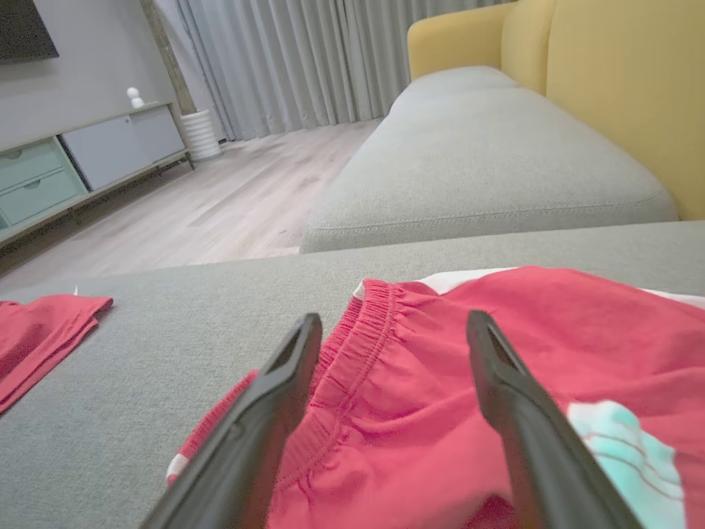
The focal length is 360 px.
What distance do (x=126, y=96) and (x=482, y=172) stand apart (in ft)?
10.299

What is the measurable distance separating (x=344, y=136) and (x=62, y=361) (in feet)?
9.492

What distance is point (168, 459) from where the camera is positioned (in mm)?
192

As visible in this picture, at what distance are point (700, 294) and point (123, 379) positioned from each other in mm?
393

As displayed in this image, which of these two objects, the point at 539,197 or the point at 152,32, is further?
the point at 152,32

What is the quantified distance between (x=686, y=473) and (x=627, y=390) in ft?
0.136

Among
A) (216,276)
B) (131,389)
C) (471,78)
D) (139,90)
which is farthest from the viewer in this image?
(139,90)

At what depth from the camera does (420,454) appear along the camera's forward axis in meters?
0.138

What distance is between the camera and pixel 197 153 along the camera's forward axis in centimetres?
317.3

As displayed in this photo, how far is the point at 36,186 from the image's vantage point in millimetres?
1919

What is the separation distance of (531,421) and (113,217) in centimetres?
259.2

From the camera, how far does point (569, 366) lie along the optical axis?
0.170 meters

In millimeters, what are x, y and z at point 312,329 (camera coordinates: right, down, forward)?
(-11, 18, 101)

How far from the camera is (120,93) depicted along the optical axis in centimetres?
280.4

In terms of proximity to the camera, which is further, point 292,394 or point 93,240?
point 93,240

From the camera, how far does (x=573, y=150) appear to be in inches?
22.33

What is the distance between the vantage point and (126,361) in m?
0.278

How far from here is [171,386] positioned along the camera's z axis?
0.788ft

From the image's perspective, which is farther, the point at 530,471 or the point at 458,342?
the point at 458,342

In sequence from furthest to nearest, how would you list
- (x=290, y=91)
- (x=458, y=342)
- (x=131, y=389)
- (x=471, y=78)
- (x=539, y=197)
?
(x=290, y=91), (x=471, y=78), (x=539, y=197), (x=131, y=389), (x=458, y=342)

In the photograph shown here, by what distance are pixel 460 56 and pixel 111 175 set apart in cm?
225.1

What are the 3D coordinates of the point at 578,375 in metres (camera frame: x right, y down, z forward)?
(0.110, 0.054, 0.163)

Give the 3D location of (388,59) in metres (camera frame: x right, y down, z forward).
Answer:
(0.315, -1.774, 3.251)
